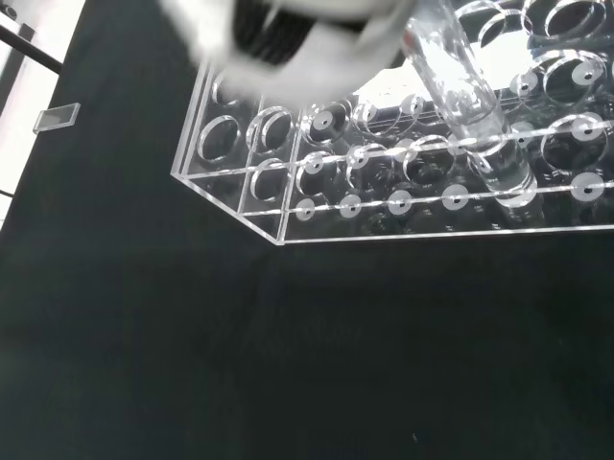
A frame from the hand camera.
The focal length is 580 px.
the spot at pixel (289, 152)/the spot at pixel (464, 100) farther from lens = The spot at pixel (289, 152).
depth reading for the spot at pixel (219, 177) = 23.8cm.
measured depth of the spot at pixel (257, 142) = 24.2cm.
